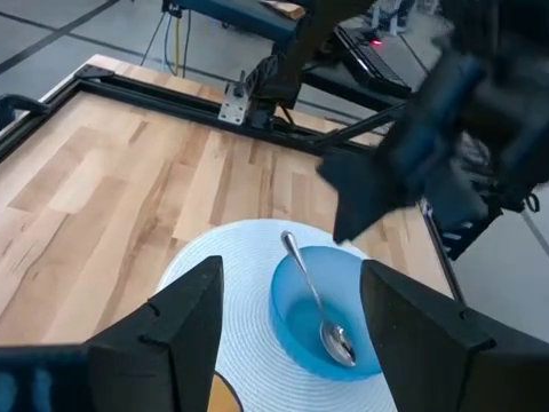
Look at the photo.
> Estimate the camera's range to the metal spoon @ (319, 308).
501 millimetres
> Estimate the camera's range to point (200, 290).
81 millimetres
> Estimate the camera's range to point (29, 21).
2660 millimetres
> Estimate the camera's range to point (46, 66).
2280 millimetres
